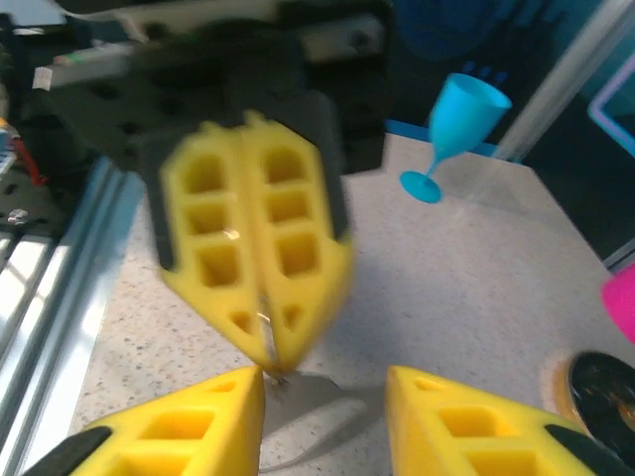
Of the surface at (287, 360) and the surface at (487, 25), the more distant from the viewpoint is the surface at (487, 25).
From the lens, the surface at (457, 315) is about 0.449 meters away.
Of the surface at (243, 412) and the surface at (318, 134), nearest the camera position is the surface at (243, 412).
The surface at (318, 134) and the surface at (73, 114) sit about 0.071 meters from each other.
